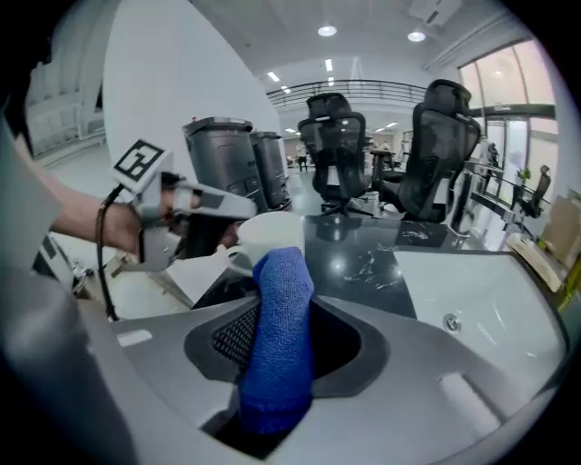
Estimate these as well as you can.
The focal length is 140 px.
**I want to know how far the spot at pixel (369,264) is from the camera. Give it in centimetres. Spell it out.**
twenty centimetres

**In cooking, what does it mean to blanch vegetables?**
It means boiling them briefly and then cooling them quickly, usually in ice water.

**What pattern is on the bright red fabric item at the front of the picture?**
The fabric item at the front is blue, not red, and it looks plain.

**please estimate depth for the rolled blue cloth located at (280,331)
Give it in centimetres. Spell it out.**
eight centimetres

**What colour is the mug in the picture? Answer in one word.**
White

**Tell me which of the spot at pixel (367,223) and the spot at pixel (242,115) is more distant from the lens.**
the spot at pixel (242,115)

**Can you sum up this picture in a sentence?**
A hand-held gripper device holds a mug near a cloth-like item, beside a dark countertop with a sink, with office chairs and large bins in the background.

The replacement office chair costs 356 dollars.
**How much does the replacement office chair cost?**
356 dollars

